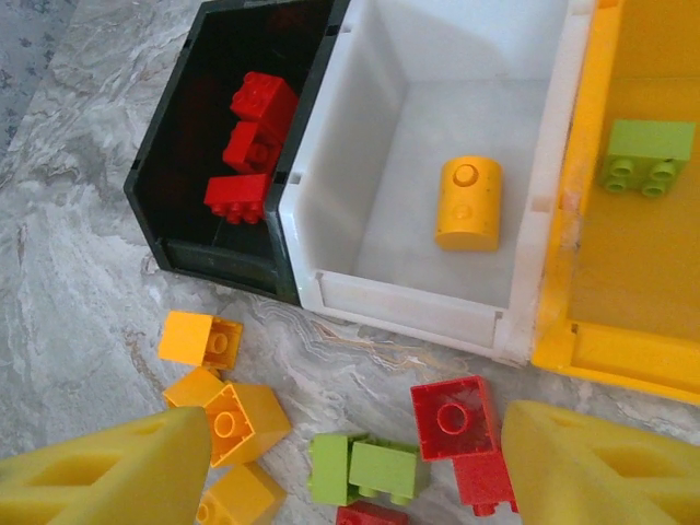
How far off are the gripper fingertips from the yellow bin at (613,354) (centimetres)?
roughly 12.5 centimetres
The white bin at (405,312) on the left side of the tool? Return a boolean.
false
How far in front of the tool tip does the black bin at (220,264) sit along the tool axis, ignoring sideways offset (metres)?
Estimated 0.170 metres.
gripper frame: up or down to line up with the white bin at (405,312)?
In the gripper's own frame, pointing straight at the white bin at (405,312) requires the gripper to move down.
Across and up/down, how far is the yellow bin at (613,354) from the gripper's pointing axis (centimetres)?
The gripper should go 10.2 centimetres right and 3.2 centimetres down.
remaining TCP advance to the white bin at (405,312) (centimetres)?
10.9 centimetres from the fingertips.
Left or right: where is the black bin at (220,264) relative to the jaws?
Looks like left.
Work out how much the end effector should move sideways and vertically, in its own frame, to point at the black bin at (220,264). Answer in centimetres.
Aligning the claw with the black bin at (220,264) in the gripper frame takes 8.2 centimetres left and 4.2 centimetres down.
